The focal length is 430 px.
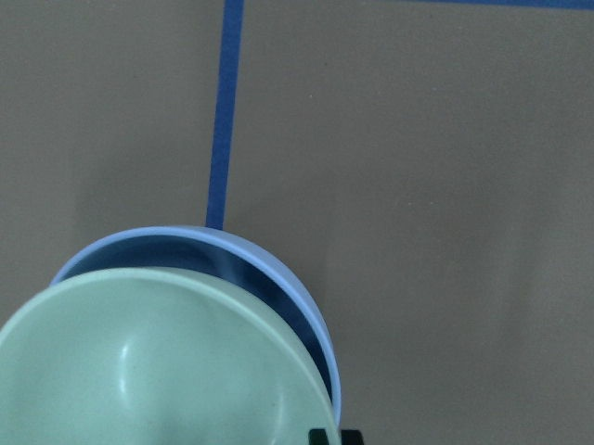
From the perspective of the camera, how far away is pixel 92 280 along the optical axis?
0.527 ft

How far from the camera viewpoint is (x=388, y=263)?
0.21m

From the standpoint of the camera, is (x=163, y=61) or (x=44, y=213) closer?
(x=163, y=61)

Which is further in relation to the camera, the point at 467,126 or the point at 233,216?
the point at 233,216

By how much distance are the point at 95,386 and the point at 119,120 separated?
0.13m

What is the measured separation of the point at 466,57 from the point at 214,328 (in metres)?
0.16

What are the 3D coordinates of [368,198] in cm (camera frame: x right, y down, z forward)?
(3.4, -1.1, 20.6)

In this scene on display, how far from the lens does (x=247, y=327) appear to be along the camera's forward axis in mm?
182

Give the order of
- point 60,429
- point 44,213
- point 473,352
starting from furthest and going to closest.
point 44,213, point 473,352, point 60,429

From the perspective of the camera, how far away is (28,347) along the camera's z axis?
0.17 metres

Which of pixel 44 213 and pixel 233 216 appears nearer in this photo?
pixel 233 216

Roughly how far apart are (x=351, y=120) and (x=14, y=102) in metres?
0.19

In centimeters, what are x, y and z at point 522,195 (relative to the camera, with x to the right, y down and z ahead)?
(10.0, -1.1, 19.0)

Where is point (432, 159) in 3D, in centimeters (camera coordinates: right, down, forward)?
(6.2, -2.8, 19.6)

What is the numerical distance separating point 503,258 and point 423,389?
0.08m

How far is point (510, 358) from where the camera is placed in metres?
0.20

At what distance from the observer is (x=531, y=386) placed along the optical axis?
0.662ft

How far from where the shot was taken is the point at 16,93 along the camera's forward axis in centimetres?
24.3

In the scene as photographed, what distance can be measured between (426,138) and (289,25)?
0.08 meters

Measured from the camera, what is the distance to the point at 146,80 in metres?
0.22

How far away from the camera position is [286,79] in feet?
0.68

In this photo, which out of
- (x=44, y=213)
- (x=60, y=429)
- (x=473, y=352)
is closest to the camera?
(x=60, y=429)

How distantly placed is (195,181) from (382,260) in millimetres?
105
